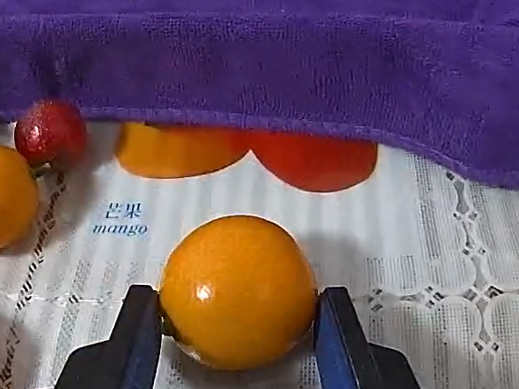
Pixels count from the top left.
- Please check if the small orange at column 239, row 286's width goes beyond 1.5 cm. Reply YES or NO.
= YES
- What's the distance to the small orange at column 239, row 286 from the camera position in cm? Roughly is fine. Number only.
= 11
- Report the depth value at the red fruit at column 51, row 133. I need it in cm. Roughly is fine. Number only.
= 16
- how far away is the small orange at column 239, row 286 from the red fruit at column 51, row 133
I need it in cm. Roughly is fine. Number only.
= 8
